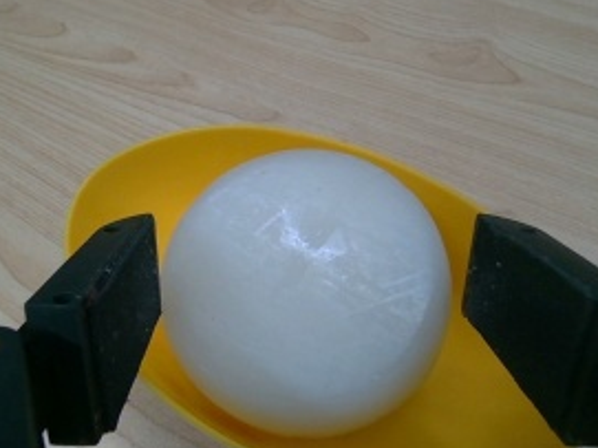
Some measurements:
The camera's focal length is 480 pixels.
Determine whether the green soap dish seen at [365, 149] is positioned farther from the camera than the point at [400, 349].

I don't see a green soap dish.

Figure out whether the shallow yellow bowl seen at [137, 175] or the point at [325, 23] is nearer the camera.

the shallow yellow bowl seen at [137, 175]

